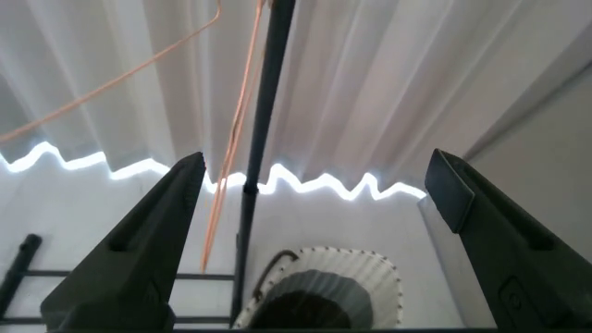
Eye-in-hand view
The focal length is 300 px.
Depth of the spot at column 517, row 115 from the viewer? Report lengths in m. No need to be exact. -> Around 1.05 meters
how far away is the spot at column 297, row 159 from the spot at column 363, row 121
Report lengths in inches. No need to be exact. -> Around 13 inches
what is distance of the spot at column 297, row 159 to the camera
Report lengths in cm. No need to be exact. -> Around 127 centimeters
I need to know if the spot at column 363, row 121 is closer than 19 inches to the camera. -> No
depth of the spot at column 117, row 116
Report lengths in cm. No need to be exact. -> Around 104 centimeters
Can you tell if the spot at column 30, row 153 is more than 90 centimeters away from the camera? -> Yes
